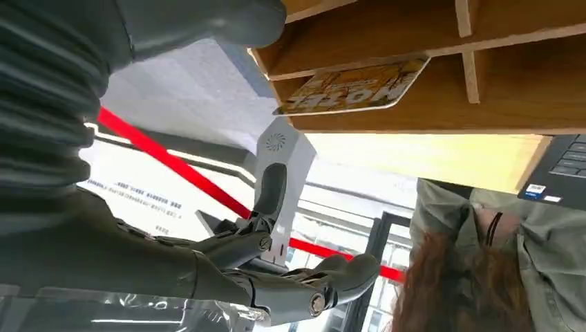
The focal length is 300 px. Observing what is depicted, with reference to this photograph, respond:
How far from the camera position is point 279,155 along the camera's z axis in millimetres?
1209

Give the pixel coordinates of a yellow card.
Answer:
(352, 86)

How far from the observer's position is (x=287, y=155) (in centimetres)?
118.7

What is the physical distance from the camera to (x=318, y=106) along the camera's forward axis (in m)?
0.110

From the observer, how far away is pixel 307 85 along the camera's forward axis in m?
0.134

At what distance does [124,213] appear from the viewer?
3.245m

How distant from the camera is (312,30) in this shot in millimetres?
155

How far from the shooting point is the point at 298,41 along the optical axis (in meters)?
0.157

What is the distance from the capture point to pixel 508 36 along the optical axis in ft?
0.293

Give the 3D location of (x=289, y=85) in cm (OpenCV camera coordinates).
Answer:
(-0.2, -4.4, 16.0)
